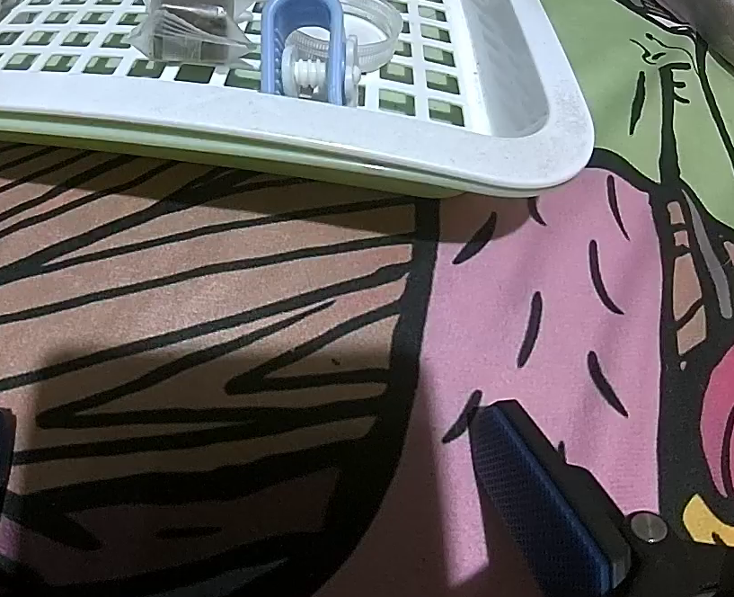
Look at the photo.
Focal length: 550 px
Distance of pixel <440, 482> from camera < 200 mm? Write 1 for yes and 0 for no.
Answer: 1
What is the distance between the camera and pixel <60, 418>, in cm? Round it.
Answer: 10 cm
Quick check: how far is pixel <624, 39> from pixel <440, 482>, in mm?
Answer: 243 mm
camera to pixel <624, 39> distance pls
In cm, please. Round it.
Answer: 24 cm
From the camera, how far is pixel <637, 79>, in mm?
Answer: 220 mm
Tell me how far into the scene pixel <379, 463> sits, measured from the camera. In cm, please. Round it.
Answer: 12 cm
